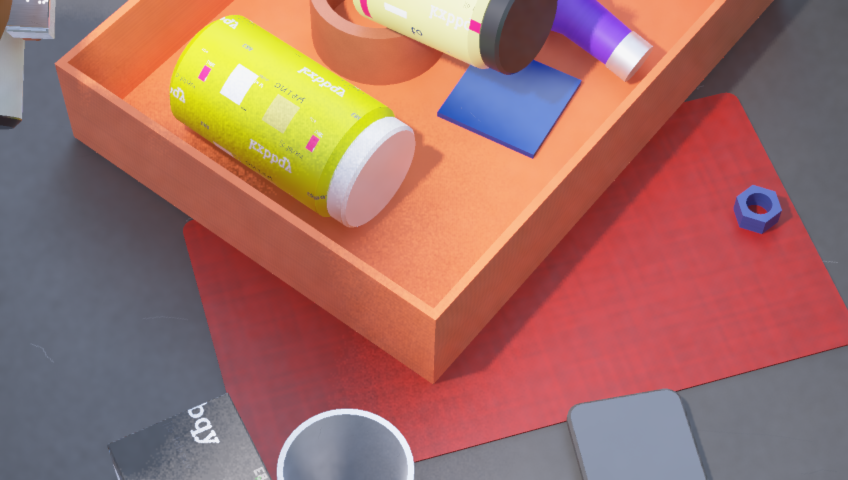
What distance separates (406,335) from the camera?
986 millimetres

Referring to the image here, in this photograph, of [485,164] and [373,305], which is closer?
[373,305]

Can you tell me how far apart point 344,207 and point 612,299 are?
0.579 feet

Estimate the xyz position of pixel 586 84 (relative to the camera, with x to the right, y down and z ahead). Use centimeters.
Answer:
(11.0, -10.5, 113.5)

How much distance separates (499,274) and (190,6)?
0.299m

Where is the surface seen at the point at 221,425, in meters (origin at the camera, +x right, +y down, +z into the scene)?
(-0.096, 0.088, 0.797)

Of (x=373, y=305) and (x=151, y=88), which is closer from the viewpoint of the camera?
(x=373, y=305)

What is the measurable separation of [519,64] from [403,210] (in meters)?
0.120

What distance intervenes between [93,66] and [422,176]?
22.2 cm

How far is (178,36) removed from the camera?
1138 mm

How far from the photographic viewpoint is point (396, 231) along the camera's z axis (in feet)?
3.499

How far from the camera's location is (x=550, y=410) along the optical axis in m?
1.000

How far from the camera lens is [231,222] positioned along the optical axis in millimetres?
1038

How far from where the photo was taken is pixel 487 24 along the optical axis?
1.011m

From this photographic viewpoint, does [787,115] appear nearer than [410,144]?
No

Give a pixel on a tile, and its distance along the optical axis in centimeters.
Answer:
(511, 104), 111.8 centimeters

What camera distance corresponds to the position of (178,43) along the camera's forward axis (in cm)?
114.3

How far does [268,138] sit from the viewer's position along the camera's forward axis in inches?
40.44

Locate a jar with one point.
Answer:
(291, 120)
